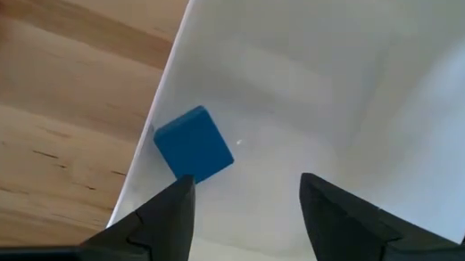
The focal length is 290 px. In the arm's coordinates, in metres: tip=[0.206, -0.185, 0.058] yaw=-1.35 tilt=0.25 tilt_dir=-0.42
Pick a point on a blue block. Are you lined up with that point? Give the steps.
Blue block: at (188, 140)
Where the gripper would land: (232, 160)
Gap right in the image ≈ -0.021 m
Gap up in the image ≈ 0.010 m
Image right, in the arm's axes = (cos(yaw), sin(yaw)) = (cos(-1.35), sin(-1.35)) = (0.219, -0.976)
Image up, in the arm's axes = (-sin(yaw), cos(yaw)) = (0.976, 0.219)
Move = gap right × image right + gap up × image up = -0.021 × (0.219, -0.976) + 0.010 × (0.976, 0.219) = (0.005, 0.023) m
New position = tip + move = (0.206, -0.185) + (0.005, 0.023) = (0.211, -0.162) m
Length of the move = √(0.005² + 0.023²) = 0.024 m
Lined up (within 0.02 m)? 0.024 ≥ 0.02, so no
